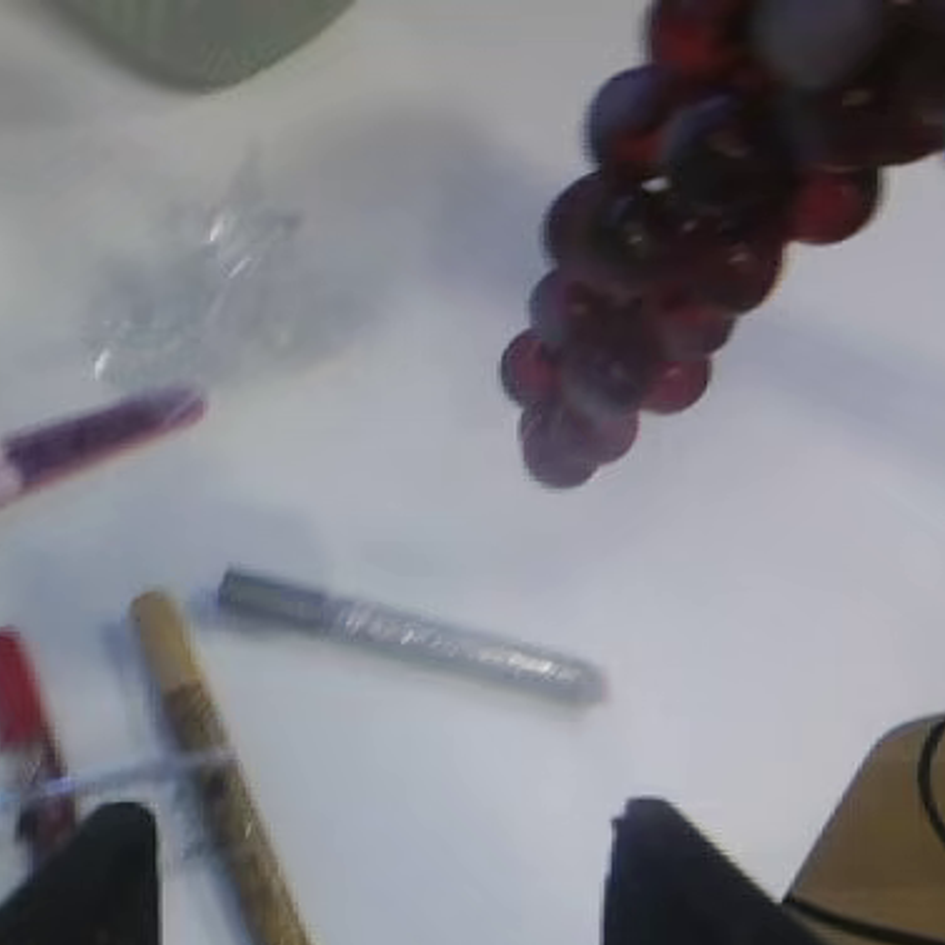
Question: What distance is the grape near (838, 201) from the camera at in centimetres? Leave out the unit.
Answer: 21.2

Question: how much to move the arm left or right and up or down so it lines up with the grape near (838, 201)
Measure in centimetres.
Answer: 7.8 right, 5.4 up

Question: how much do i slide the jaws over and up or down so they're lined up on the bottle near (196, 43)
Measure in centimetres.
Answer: 6.5 left, 8.7 up

